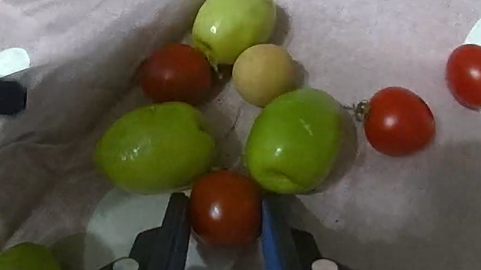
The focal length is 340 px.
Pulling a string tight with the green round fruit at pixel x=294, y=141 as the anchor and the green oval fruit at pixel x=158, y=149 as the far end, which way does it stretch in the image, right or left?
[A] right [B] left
B
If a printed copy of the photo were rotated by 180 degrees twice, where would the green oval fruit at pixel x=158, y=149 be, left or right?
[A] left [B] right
A
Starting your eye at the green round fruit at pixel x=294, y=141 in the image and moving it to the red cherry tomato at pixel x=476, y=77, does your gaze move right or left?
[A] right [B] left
A
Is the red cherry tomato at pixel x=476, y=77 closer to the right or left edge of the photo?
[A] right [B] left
A
